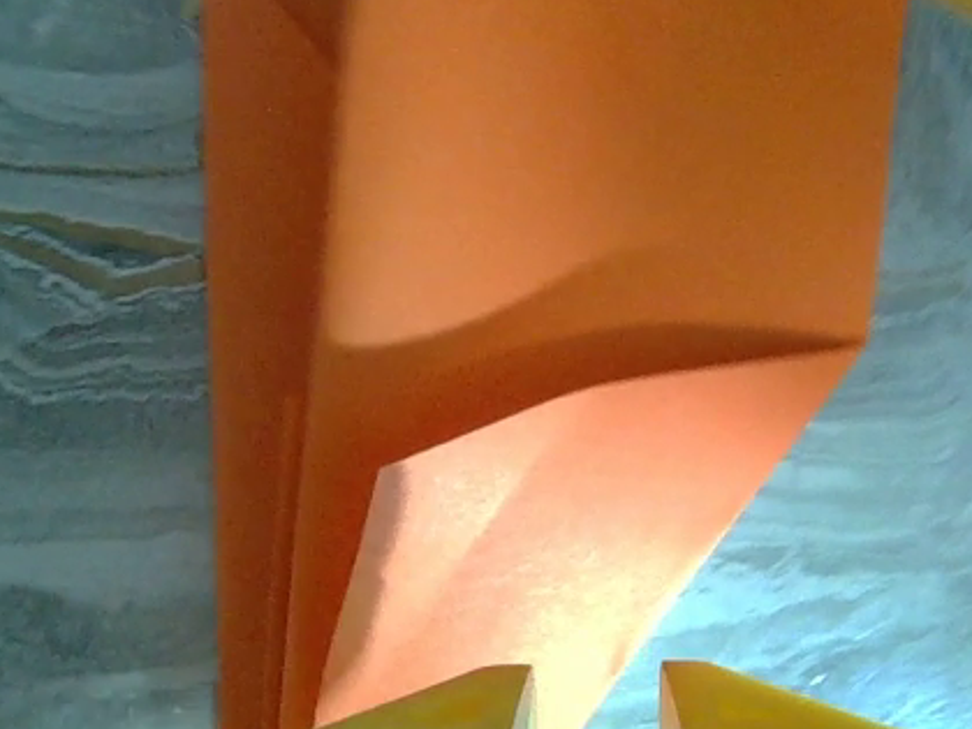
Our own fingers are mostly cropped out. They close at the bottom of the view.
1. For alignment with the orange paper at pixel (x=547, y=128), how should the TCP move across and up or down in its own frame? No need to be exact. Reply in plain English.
To center the orange paper at pixel (x=547, y=128) on the tool axis, the gripper moves 1 centimetre left and 5 centimetres up.
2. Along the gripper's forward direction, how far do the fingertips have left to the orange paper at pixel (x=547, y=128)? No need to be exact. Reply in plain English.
Depth-wise, along the approach, the orange paper at pixel (x=547, y=128) lies in front of the fingers by 4 centimetres.
